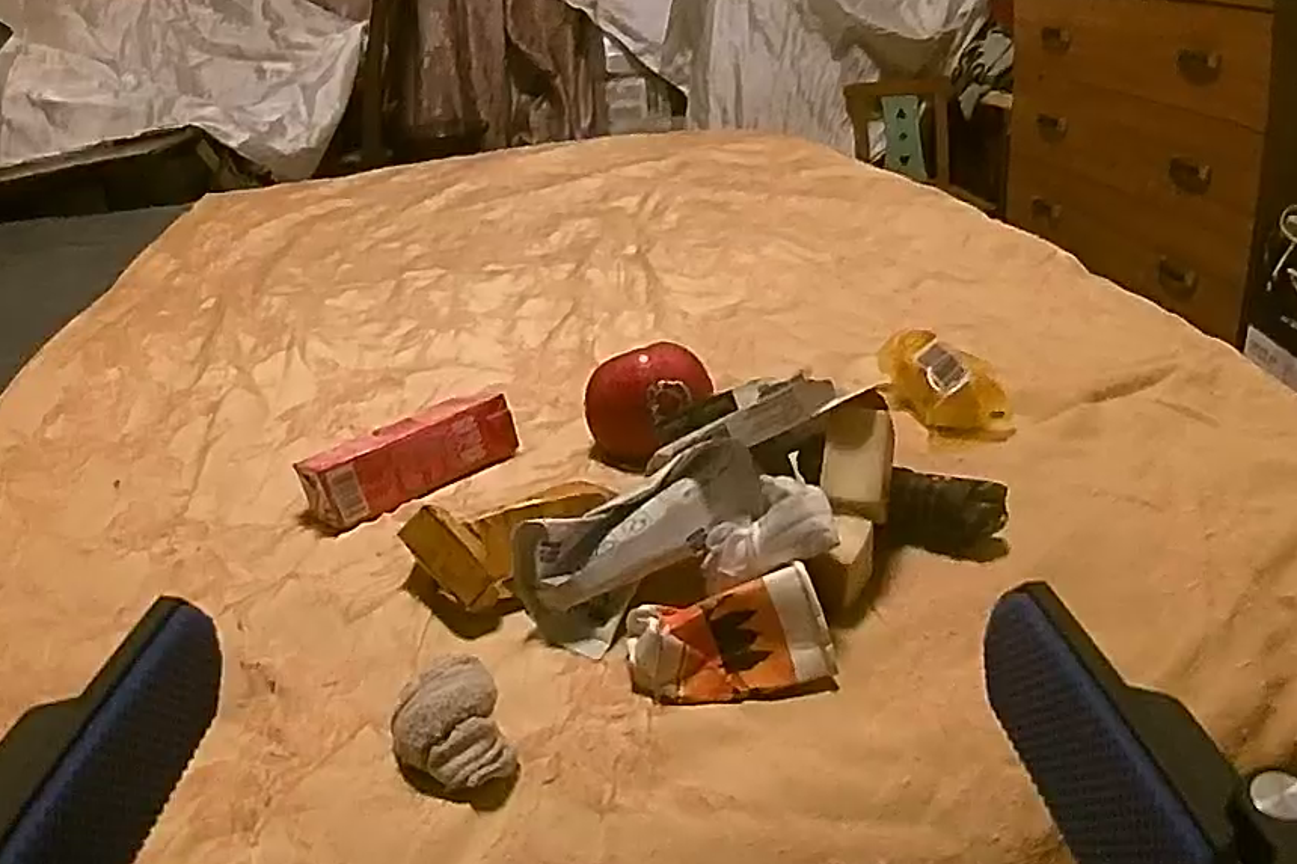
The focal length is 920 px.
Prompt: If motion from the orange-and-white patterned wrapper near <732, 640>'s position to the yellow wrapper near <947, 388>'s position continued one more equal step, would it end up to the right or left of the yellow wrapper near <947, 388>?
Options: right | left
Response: right

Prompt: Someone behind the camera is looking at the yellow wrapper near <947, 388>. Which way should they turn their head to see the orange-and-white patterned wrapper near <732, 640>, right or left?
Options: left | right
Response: left

